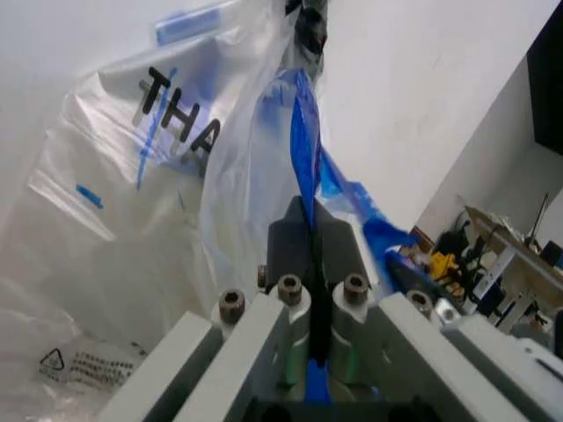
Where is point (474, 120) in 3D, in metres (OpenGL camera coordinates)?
(0.406, 0.145, -0.586)

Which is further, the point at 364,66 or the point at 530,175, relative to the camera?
the point at 530,175

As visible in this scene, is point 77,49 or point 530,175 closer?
point 77,49

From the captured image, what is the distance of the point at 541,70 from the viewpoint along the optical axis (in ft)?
11.59

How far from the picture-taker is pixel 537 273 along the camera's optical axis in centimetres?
144.1

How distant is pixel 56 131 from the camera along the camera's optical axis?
222 millimetres

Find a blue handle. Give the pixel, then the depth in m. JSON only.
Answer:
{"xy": [303, 149], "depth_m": 0.126}

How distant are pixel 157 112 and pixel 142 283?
0.12 metres

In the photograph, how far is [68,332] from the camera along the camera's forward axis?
0.24m

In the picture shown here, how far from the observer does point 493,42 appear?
500 mm

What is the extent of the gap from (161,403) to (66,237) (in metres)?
0.22

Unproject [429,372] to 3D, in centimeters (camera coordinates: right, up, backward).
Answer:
(3.3, -2.6, -6.2)

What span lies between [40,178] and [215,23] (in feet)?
0.56

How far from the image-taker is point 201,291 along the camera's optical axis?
294mm

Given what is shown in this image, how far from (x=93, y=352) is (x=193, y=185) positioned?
146mm

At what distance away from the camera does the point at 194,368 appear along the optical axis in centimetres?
6.8

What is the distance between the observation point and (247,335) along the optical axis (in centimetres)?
7.0

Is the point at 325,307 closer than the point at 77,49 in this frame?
Yes
